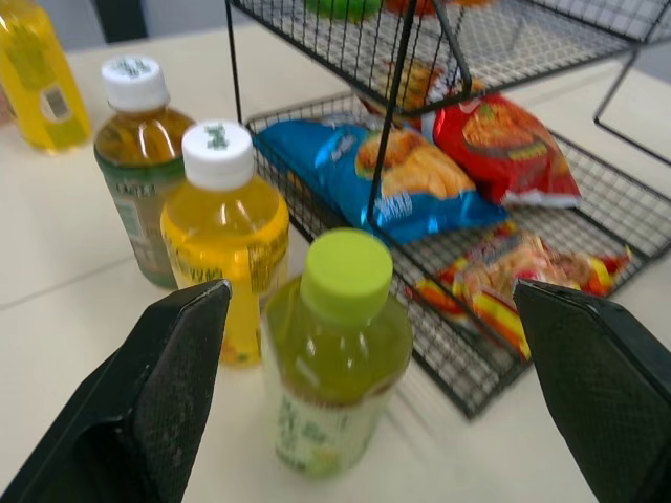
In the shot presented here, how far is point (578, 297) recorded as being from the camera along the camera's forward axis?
8.0 cm

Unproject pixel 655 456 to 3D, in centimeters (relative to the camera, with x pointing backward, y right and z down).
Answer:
(-6.1, 4.7, 3.1)

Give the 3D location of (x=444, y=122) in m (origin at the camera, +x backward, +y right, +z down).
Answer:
(-0.340, 0.088, -0.107)

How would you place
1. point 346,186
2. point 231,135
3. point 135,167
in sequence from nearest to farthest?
point 231,135
point 135,167
point 346,186

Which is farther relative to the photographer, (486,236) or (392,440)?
(486,236)

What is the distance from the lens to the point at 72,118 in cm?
38.6

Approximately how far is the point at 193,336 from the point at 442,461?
0.214 m

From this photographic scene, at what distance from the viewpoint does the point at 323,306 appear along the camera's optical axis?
136mm

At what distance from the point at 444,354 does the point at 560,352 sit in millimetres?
210

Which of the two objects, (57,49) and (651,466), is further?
(57,49)

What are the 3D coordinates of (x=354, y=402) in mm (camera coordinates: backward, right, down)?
(-153, 6, 57)

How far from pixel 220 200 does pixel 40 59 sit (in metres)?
0.287

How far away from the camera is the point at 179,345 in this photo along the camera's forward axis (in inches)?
2.78

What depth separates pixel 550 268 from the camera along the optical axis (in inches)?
10.80

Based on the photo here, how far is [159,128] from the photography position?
22.6 centimetres

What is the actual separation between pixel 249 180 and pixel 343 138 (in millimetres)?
145

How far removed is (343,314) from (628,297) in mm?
320

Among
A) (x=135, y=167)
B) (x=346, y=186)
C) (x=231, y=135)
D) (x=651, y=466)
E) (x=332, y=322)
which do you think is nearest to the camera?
(x=651, y=466)

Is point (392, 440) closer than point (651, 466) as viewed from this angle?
No

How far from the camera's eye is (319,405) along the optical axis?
15.6cm

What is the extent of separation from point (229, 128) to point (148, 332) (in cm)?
13.3

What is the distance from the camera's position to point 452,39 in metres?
0.165

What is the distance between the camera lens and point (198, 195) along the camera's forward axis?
185 mm
